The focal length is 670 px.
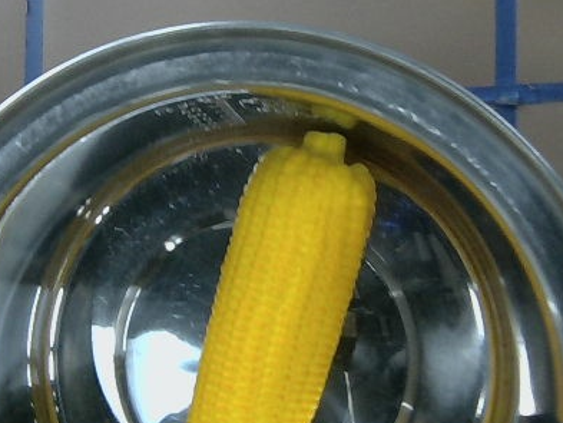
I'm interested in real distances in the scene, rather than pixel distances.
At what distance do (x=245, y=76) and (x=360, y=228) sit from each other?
0.240 feet

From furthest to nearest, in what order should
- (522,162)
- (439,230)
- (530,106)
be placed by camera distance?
(530,106)
(439,230)
(522,162)

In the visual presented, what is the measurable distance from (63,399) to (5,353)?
0.040 meters

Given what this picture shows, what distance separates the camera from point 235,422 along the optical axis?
0.244 meters

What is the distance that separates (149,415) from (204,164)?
11.6 cm

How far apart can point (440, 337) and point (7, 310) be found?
0.570 feet

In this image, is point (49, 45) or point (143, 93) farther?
point (49, 45)

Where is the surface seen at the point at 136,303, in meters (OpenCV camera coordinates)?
(-0.065, 0.041, 0.300)

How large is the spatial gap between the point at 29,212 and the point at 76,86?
0.058m

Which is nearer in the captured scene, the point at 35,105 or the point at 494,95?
the point at 35,105

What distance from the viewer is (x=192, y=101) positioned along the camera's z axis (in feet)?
0.732

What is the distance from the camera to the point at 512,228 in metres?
0.200

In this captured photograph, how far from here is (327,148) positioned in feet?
0.816

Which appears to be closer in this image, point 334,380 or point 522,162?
point 522,162

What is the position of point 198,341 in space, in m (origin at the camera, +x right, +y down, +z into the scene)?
(-0.037, 0.058, 0.298)

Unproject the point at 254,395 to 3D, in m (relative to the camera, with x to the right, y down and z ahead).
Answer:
(-0.010, 0.066, 0.242)

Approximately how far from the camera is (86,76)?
210 mm

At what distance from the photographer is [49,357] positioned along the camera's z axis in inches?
11.10

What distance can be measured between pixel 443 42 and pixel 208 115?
14.5 centimetres

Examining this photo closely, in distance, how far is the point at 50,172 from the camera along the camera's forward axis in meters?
0.231

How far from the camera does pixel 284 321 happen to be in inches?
9.45

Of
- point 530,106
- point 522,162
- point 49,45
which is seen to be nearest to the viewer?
point 522,162

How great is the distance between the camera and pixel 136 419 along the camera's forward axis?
299 millimetres
